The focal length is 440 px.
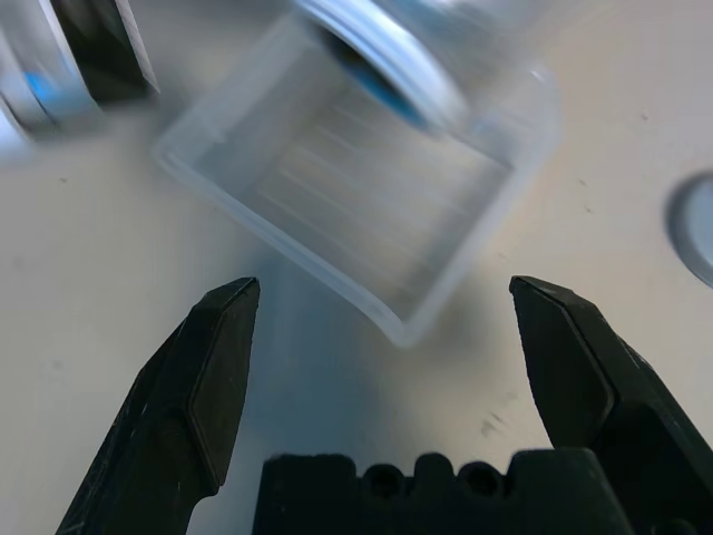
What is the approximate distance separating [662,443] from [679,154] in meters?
0.120

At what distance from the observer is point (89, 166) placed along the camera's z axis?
182mm

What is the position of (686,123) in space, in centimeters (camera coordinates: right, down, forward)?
(11.8, -5.1, 15.3)

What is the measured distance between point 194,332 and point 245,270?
6.2 cm

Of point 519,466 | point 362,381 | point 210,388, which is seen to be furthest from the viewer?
point 362,381

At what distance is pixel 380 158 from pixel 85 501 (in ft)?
0.445

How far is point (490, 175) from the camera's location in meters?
0.156

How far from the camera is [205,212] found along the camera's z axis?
0.165 meters

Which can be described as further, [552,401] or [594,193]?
[594,193]

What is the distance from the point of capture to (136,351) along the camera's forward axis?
14.8 centimetres

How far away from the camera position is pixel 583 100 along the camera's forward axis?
0.536 feet

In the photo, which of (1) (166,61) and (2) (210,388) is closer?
(2) (210,388)

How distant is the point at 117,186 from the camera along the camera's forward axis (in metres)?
0.176

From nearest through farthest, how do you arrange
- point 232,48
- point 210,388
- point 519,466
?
point 519,466 → point 210,388 → point 232,48

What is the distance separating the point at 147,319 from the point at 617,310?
0.154 m

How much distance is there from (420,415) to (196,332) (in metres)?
0.071

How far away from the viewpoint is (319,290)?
0.491 feet

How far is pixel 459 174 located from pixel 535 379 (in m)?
0.078

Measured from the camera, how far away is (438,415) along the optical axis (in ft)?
0.421

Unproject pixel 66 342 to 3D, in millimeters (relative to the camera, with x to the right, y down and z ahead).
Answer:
(-100, 26, 153)

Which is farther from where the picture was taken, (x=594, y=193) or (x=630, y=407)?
(x=594, y=193)

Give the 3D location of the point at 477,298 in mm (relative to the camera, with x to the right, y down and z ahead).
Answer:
(40, 10, 141)

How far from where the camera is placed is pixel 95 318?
155mm
